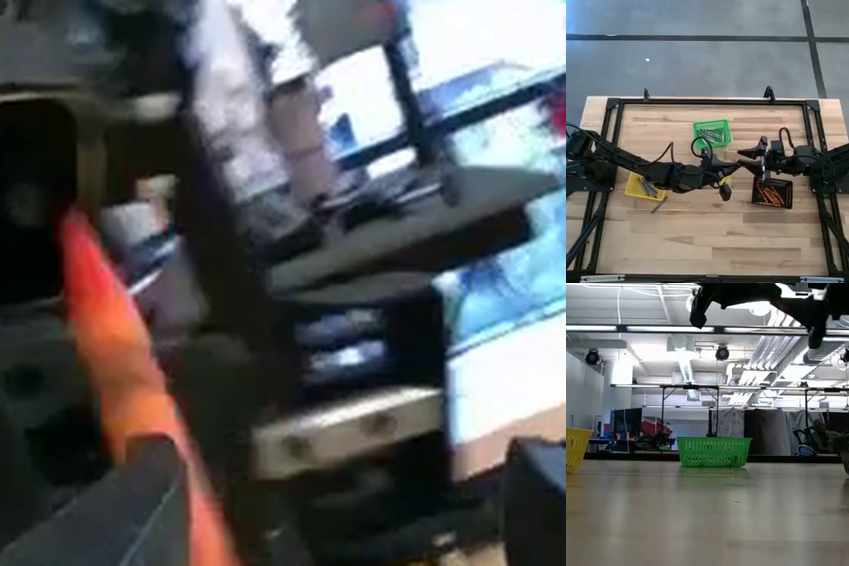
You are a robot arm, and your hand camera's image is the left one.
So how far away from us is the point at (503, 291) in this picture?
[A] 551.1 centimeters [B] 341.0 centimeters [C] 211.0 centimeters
[B] 341.0 centimeters

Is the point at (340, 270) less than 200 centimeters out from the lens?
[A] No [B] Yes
[B] Yes

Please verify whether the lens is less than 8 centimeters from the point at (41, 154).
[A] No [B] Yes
[A] No

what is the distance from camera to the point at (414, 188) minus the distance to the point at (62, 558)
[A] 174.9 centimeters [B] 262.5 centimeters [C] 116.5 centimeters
[C] 116.5 centimeters

